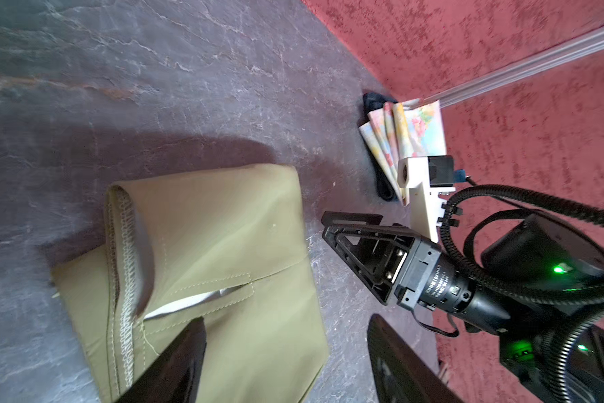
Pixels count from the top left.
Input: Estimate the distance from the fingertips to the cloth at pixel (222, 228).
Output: approximately 9.4 centimeters
